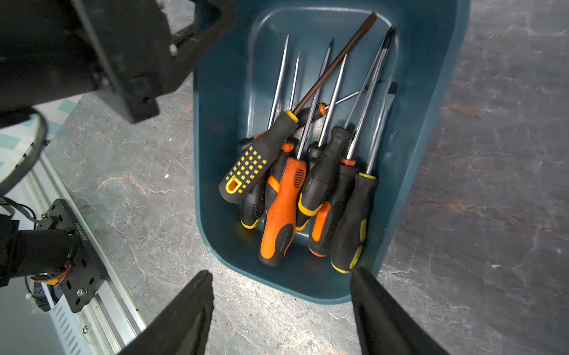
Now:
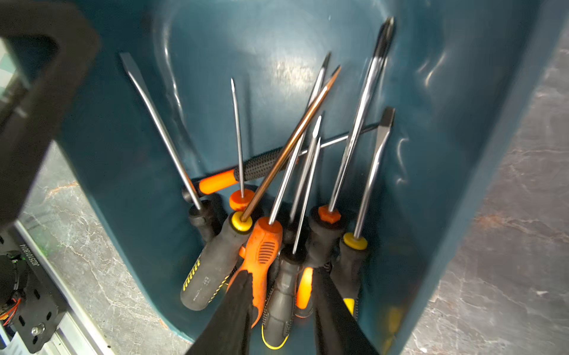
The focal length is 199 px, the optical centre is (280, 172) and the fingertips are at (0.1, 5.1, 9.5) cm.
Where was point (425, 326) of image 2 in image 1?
[400, 293]
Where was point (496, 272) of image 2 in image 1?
[458, 249]
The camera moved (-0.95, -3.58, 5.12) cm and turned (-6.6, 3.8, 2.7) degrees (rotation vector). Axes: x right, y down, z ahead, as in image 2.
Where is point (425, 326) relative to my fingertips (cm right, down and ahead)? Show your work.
Same point in image 1: (400, 293)
Lens distortion: small
With the camera's turn undone = (400, 293) rotated by (6.6, -3.8, -2.7) degrees = (381, 255)
Disparity in y = 255 - 326 = -71 px
Pixels from centre = 255 - 172 = 83 px
Depth = (focal length · move down - pixels from centre · move ahead) / disparity = (199 · (-3.58) - 83 · 5.12) / (-71) = (-712.42 - 424.96) / (-71) = -1137.38 / (-71) = 16.0 cm
Right of the camera ≈ 11.7 cm
Down from the camera ≈ 11.6 cm
Offset = (right, down, depth) - fingertips = (11.7, 11.6, 16.0) - (0.1, 5.1, 9.5) = (11.6, 6.5, 6.5) cm
Between the fingers? no
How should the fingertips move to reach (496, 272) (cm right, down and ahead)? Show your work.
Same point in image 1: (458, 249)
Lens distortion: small
With the camera's turn undone = (458, 249) rotated by (6.6, -3.8, -2.7) degrees = (433, 213)
Disparity in x = 433 - 496 = -63 px
Pixels from centre = 433 - 280 = 153 px
Depth = (focal length · move right - pixels from centre · move ahead) / disparity = (199 · (-0.95) - 153 · 5.12) / (-63) = (-189.05 - 783.36) / (-63) = -972.41 / (-63) = 15.4 cm
Right of the camera ≈ 16.7 cm
Down from the camera ≈ 7.3 cm
Offset = (right, down, depth) - fingertips = (16.7, 7.3, 15.4) - (0.1, 5.1, 9.5) = (16.6, 2.2, 5.9) cm
Between the fingers? no
